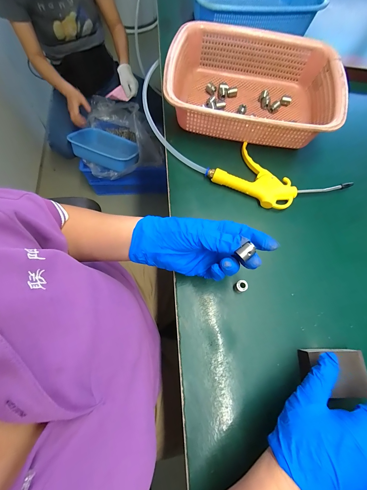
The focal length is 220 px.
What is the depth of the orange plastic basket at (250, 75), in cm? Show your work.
Edge pixels: (163, 72), (348, 100)
Actual size ≈ 33.6 cm
Size in the image = √((348 - 163)² + (100 - 72)²) = 187 px
Distance = focal length × actual size / size in the image = 220 × 33.6 / 187 = 39.5 cm
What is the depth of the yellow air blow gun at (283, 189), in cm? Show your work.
Edge pixels: (207, 173), (352, 184)
Actual size ≈ 24.5 cm
Size in the image = √((352 - 207)² + (184 - 173)²) = 145 px
Distance = focal length × actual size / size in the image = 220 × 24.5 / 145 = 37.2 cm
